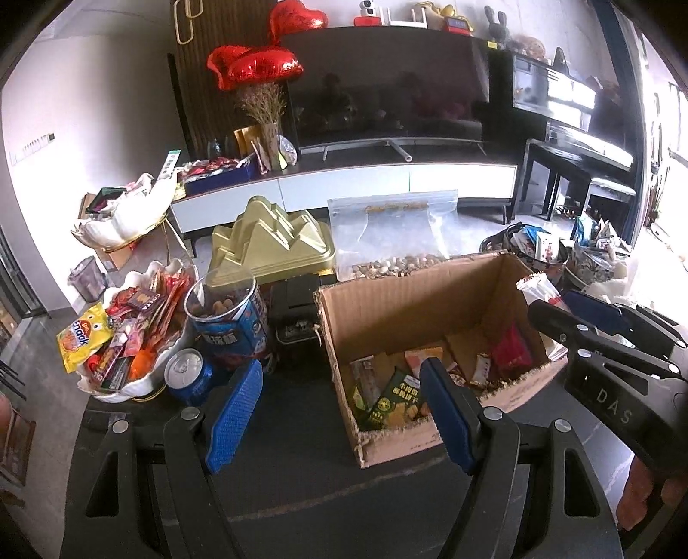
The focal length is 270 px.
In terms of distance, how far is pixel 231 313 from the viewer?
266mm

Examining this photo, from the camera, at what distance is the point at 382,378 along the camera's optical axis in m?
0.321

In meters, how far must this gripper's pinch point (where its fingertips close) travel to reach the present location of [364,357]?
0.220

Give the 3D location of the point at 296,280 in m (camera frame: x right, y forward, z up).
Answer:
(-0.063, 0.374, 0.017)

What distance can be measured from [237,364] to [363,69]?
146.5 centimetres

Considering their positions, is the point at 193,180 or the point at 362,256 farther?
the point at 193,180

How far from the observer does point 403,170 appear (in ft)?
3.814

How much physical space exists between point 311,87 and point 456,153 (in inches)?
34.60

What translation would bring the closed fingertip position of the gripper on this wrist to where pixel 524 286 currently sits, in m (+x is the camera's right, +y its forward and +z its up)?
(0.123, 0.015, 0.039)

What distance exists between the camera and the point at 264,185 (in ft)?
3.863

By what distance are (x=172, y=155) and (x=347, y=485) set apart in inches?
21.82

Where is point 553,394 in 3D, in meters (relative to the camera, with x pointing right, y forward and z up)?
(0.306, 0.268, -0.147)

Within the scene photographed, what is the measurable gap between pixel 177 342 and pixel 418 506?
34.1 centimetres

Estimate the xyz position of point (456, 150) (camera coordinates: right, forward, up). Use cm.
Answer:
(67.9, 128.6, 83.3)

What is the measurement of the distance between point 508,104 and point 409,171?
82.7cm

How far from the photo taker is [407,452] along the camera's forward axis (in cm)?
23.1

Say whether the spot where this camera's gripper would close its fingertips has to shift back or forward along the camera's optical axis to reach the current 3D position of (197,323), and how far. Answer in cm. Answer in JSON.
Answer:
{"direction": "forward", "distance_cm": 13.4}

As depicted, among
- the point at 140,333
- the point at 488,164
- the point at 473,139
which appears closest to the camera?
the point at 140,333

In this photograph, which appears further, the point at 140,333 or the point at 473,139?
the point at 473,139

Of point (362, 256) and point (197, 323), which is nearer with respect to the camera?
point (197, 323)

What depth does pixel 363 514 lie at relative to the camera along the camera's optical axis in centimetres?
21.0

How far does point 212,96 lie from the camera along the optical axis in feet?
3.620

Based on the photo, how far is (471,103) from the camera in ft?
3.711

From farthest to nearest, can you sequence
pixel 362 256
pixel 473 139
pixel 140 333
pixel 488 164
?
pixel 473 139 > pixel 488 164 > pixel 362 256 > pixel 140 333

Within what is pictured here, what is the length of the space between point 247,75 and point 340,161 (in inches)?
25.55

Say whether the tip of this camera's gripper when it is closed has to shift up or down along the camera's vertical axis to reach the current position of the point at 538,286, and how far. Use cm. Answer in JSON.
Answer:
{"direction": "up", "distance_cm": 3.9}

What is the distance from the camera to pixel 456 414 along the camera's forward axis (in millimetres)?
75
